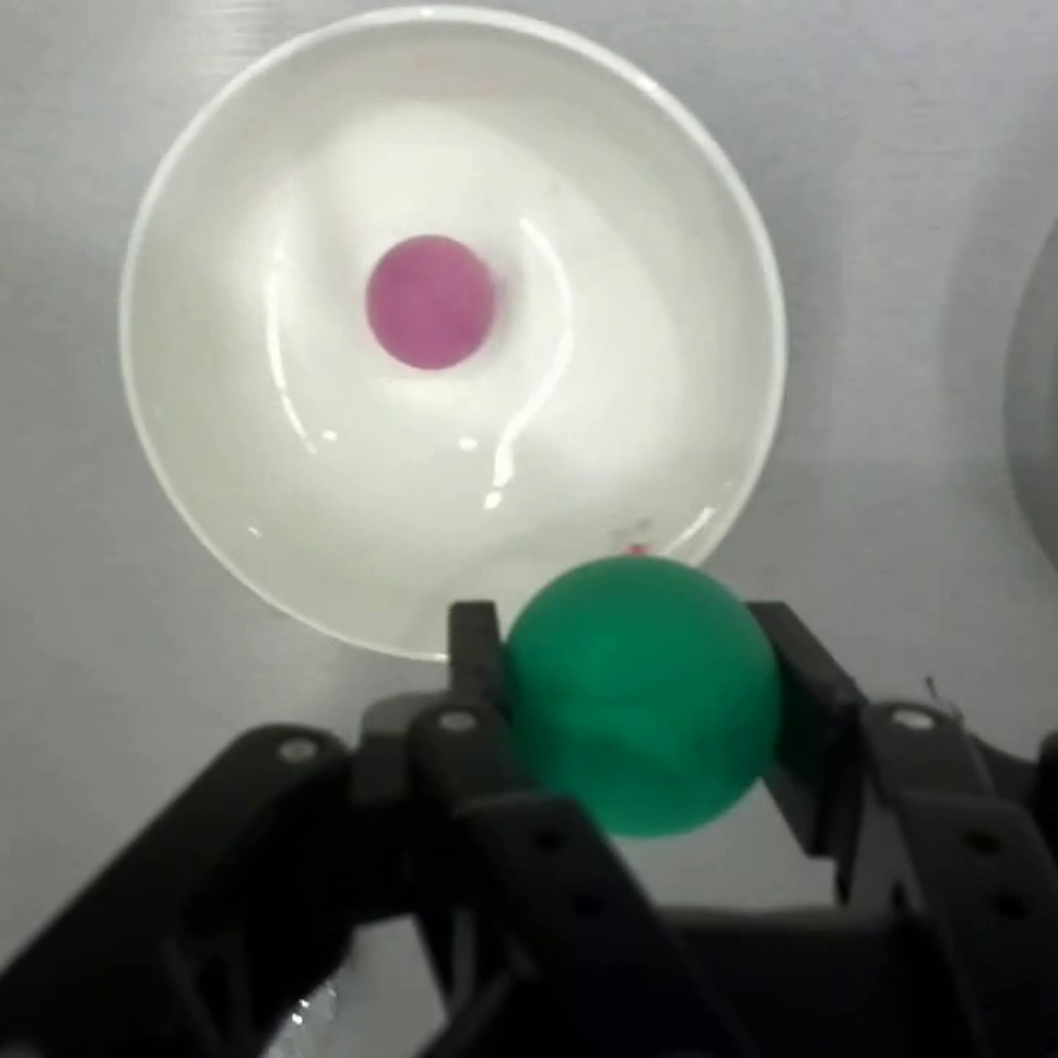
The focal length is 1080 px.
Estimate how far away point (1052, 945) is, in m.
0.08
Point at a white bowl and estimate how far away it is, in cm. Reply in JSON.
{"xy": [263, 368], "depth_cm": 33.9}
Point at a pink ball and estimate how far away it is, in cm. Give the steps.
Position in the image: (432, 301)
Opposite edges: (432, 235), (432, 369)
Size in the image = 369 - 235 = 134 px
Physical size ~ 3.9 cm
Depth = focal length * physical size / size in the image = 1080 * 3.9 / 134 = 31.4 cm
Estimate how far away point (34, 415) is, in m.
0.40
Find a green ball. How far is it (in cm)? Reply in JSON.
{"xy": [644, 697], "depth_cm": 14.2}
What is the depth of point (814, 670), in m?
0.14
